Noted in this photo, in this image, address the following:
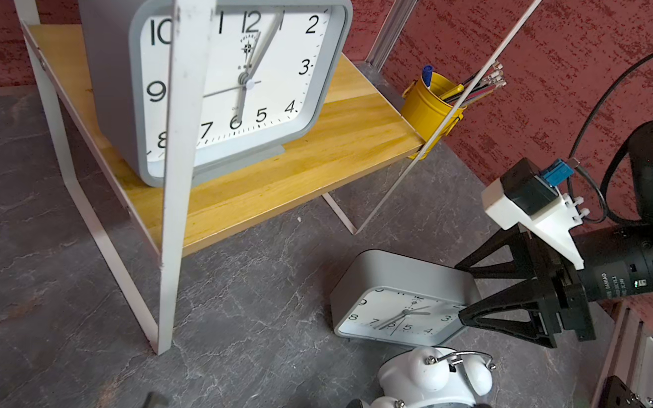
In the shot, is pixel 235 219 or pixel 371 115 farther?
pixel 371 115

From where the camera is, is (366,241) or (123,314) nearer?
(123,314)

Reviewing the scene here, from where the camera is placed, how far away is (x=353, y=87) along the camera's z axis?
0.38 meters

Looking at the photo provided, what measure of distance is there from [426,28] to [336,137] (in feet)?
2.03

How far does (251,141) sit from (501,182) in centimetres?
20.7

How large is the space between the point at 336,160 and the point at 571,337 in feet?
1.71

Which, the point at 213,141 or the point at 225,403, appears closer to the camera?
the point at 213,141

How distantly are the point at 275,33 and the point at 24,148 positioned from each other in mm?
331

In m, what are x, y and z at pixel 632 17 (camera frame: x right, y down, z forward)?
(0.485, -0.274, 0.574)

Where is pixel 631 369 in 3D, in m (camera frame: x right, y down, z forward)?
(0.505, 0.259, 0.553)

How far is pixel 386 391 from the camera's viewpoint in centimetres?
31.6

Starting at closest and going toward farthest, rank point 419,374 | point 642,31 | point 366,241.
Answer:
1. point 419,374
2. point 366,241
3. point 642,31

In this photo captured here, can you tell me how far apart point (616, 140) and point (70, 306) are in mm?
834

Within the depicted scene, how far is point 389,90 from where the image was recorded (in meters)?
0.80

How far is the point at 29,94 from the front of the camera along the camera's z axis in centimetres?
39.4

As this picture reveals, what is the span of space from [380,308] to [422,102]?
15.40 inches

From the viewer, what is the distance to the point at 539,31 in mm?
663

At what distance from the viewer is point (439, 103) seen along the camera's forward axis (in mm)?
586

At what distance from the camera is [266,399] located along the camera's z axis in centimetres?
30.0

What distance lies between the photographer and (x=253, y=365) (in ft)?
1.03

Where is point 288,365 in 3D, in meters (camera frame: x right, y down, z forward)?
(-0.039, 0.155, 0.328)

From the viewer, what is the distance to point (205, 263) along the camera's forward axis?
35.8cm

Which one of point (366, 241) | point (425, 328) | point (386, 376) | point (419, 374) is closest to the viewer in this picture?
point (419, 374)
